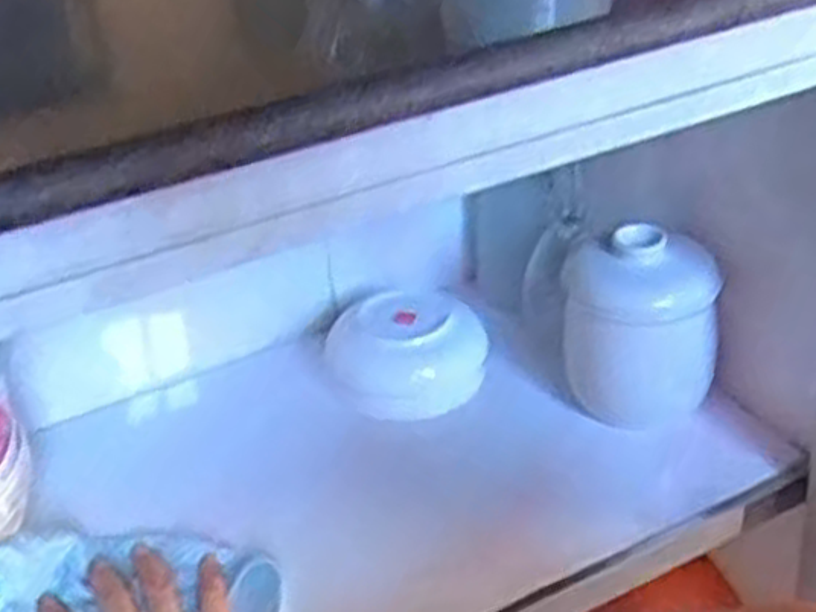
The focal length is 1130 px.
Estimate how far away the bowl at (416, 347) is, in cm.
77.7
